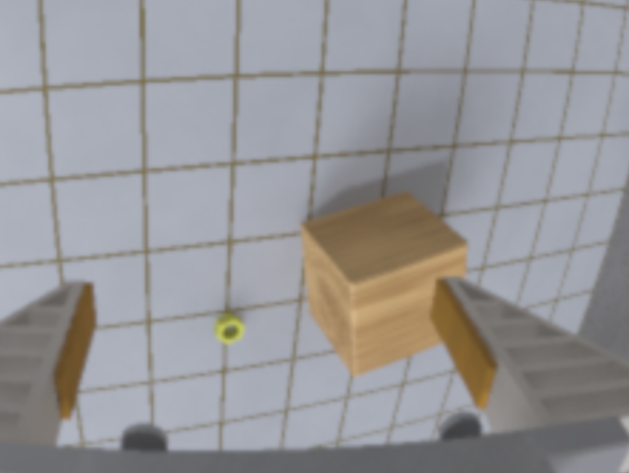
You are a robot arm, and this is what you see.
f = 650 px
the block at pixel 379,277 camera distance - 262 mm
the nut at pixel 229,334 camera distance - 311 mm
the surface at 189,86 camera distance - 248 mm
the surface at 542,4 camera distance - 300 mm
the surface at 328,44 camera distance - 264 mm
the surface at 234,289 camera distance - 304 mm
3D distance between the nut at pixel 229,334 and the block at pixel 379,277 - 90 mm
